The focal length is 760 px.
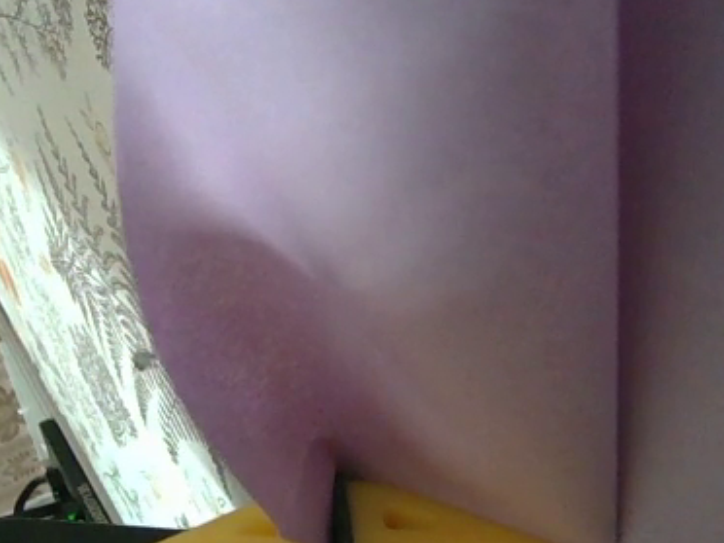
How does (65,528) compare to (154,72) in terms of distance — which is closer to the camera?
(154,72)

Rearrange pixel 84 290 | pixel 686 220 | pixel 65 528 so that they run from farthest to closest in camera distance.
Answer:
1. pixel 84 290
2. pixel 65 528
3. pixel 686 220

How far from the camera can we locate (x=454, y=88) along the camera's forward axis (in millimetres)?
61

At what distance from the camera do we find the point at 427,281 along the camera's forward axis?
0.07 meters

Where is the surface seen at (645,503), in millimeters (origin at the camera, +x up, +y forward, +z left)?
(-19, 63, -23)

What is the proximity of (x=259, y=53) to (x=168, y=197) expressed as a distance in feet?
0.09

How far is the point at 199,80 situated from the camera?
3.27 inches

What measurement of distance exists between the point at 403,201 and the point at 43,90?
0.15m

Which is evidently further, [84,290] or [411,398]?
[84,290]

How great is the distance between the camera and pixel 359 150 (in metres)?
0.07

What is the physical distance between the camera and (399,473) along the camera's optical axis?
3.33 inches

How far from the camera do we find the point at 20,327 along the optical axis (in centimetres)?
48.1

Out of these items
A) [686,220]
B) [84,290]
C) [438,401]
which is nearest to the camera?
[686,220]

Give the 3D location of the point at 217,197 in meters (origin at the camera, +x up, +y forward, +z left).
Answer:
(0.009, 0.088, 0.017)

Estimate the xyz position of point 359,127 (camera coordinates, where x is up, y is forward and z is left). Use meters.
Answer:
(0.013, 0.069, 0.000)

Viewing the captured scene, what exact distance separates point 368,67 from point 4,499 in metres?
0.85

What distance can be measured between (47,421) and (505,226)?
51.4 centimetres

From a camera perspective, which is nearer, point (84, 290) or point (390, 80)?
point (390, 80)

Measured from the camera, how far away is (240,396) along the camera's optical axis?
0.292 ft

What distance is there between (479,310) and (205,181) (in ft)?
0.12

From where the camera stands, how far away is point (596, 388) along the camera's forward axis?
0.06m

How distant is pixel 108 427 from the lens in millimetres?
305
